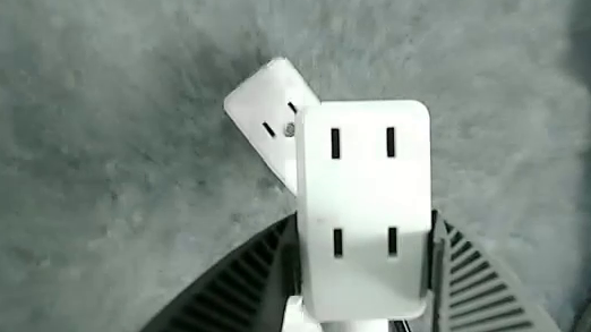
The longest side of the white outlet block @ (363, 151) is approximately 5.3 cm.
